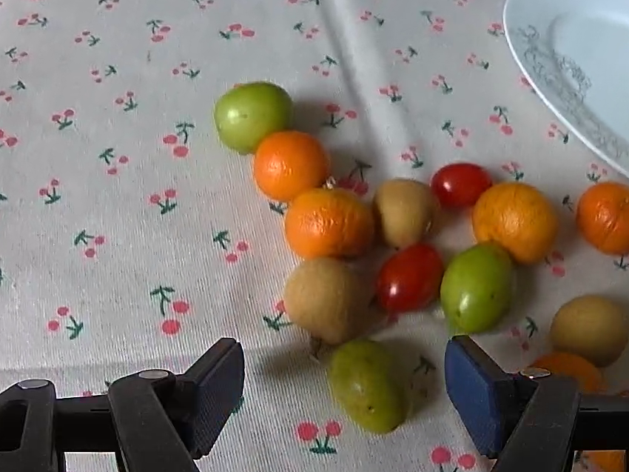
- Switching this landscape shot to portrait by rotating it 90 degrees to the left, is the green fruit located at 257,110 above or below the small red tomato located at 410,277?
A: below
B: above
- A
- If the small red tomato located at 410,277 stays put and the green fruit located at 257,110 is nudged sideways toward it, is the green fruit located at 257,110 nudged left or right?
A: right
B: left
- A
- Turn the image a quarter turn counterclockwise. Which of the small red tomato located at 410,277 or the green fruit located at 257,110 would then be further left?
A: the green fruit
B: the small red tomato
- A
